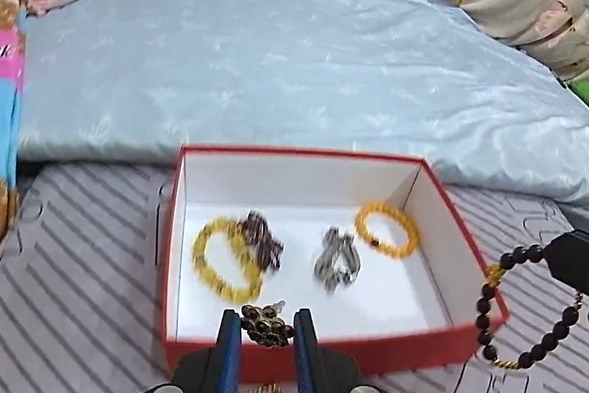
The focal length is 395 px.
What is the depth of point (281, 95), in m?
0.47
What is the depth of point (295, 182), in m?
0.36
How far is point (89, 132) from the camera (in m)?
0.37
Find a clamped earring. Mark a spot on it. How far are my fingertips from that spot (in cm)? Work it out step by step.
Where the fingertips would meet: pixel (264, 320), depth ≈ 13.1 cm
Clamped earring: pixel (264, 324), depth ≈ 12.8 cm
Ahead = object depth - fingertip depth = 12.8 - 13.1 = -0.3 cm
Right of the fingertips ≈ 0.0 cm
Down from the fingertips ≈ 0.1 cm
Total distance = sqrt(ahead^2 + right^2 + down^2) = sqrt((-0.3)^2 + 0.0^2 + 0.1^2) = 0.3 cm
